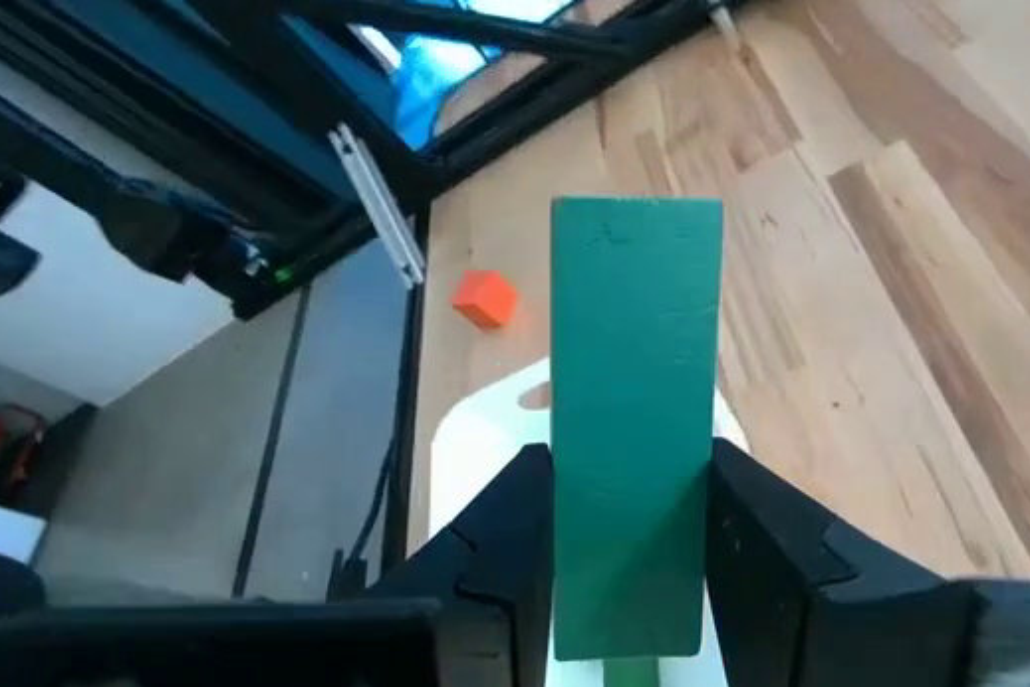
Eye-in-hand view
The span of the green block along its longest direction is 7.0 cm.
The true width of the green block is 2.4 cm.
